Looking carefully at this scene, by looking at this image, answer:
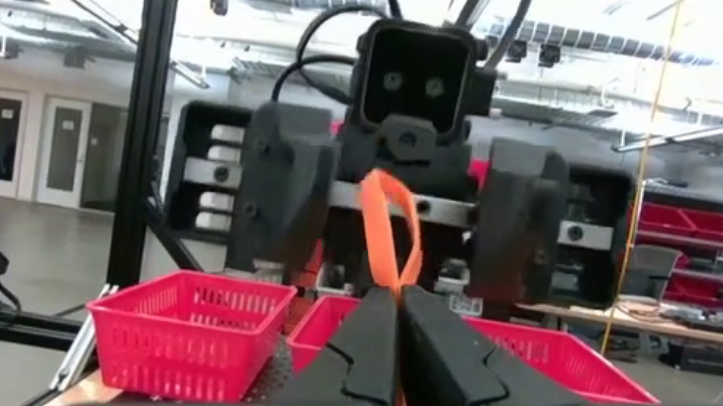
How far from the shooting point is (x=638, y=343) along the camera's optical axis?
141.96 inches

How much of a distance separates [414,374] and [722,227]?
4536 mm

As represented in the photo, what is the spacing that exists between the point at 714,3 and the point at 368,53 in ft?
14.331

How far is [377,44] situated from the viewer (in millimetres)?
207

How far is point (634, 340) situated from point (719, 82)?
94.75 inches

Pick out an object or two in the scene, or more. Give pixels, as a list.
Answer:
- orange rubber band (387,244)

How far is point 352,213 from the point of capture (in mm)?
194

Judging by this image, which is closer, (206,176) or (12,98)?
(206,176)

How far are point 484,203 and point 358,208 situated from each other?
0.050 m

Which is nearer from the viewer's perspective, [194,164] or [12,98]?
[194,164]

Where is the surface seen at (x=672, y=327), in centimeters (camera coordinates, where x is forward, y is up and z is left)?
(216.3, -57.3, -142.4)

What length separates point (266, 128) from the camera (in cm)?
17.3

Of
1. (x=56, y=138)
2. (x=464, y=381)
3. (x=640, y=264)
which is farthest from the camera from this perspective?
(x=56, y=138)

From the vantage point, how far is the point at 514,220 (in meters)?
0.165

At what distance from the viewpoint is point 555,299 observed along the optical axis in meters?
0.189

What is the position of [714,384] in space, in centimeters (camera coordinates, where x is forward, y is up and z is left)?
(345.6, -133.9, -259.9)

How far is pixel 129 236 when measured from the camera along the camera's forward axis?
2.110 ft

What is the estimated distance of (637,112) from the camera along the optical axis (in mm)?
4702
